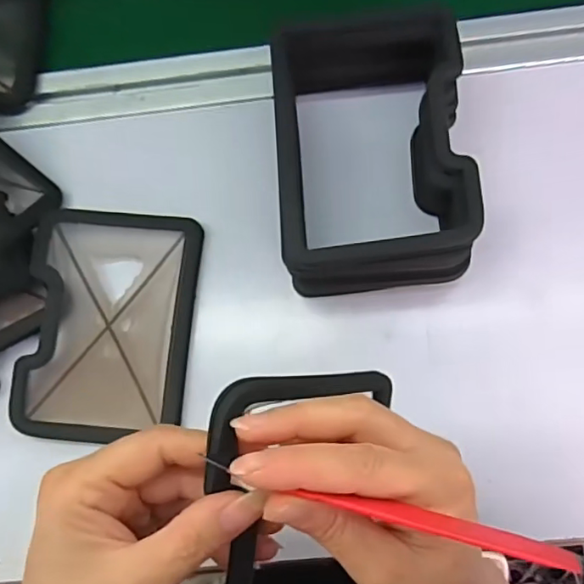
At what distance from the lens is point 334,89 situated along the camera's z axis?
0.393m

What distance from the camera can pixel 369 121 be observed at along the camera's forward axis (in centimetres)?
38.5

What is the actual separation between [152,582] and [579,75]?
0.397m

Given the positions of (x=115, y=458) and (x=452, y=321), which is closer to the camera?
(x=115, y=458)

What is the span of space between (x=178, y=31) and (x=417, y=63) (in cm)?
18.2

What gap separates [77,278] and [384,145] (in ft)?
0.709

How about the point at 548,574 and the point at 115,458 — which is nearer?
the point at 115,458

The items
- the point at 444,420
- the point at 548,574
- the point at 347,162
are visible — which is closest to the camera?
the point at 444,420

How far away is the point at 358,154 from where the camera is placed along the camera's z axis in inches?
14.97

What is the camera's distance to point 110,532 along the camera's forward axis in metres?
0.204

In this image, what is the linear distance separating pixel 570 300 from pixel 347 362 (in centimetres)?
14.3

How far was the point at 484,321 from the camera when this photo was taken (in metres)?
0.345

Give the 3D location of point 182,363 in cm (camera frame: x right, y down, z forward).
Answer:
(-6.7, 4.6, 35.6)

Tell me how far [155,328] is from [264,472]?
0.647 ft

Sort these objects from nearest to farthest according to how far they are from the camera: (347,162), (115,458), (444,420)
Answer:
1. (115,458)
2. (444,420)
3. (347,162)

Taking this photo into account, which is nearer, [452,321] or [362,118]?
[452,321]

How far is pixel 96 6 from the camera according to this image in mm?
444

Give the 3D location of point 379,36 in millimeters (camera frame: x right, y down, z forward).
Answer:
(52, -145, 340)

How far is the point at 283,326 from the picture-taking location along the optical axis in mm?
355

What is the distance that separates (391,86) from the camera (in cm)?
39.0

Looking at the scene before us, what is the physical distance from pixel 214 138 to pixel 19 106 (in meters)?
0.143

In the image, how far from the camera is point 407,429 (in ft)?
0.687

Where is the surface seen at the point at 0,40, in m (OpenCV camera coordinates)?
(-0.202, -0.173, 0.438)
